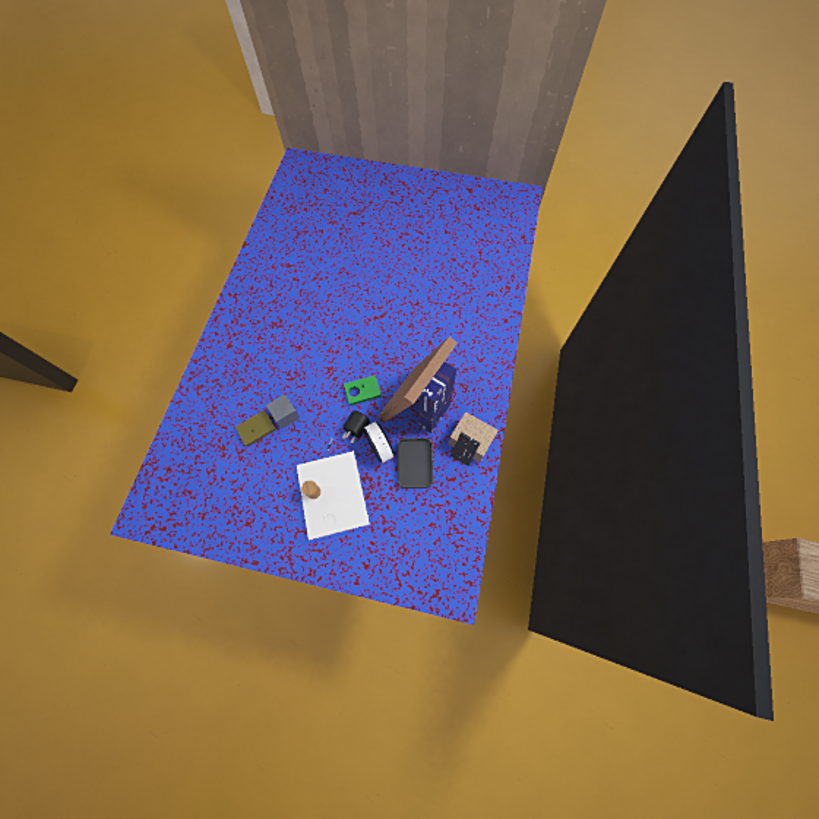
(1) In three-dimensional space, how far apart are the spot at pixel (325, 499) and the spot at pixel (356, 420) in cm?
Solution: 18.0
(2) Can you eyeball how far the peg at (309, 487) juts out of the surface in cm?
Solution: 4.7
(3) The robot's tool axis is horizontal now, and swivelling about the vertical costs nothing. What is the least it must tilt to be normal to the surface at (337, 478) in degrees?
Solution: 90
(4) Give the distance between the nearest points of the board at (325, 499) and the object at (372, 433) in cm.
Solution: 3.8
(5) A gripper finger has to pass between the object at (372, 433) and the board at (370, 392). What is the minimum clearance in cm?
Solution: 7.8
